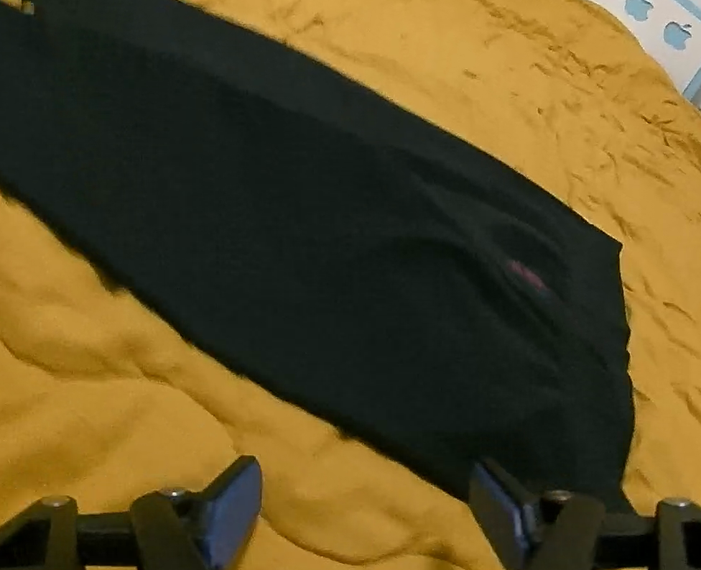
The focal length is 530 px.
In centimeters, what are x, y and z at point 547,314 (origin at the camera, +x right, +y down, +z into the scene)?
(11.2, 1.5, 29.1)

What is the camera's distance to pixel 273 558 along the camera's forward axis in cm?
14.9

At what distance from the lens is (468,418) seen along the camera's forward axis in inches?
8.18

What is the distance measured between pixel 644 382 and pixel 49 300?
338 millimetres

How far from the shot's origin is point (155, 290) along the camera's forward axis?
19.2 centimetres

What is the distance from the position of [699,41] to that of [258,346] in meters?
2.01

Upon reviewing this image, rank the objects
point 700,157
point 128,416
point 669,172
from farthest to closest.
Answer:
point 700,157, point 669,172, point 128,416

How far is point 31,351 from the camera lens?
161mm

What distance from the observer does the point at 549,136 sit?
63.6 cm

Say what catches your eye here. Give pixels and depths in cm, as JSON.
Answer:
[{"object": "quilt", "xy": [16, 359], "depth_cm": 15.7}, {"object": "white headboard", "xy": [641, 6], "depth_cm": 152.6}, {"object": "pants", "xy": [303, 215], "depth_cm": 25.7}]

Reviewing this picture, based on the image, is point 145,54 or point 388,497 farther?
point 145,54

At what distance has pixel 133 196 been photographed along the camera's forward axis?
0.711ft

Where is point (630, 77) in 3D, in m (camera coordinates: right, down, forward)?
(0.733, -0.571, 1.218)

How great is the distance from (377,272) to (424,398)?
6.7 centimetres

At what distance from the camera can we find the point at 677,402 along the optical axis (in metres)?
0.32

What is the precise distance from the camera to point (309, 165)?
283 millimetres

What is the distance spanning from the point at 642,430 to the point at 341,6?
70.0 centimetres

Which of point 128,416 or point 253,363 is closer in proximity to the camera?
point 128,416
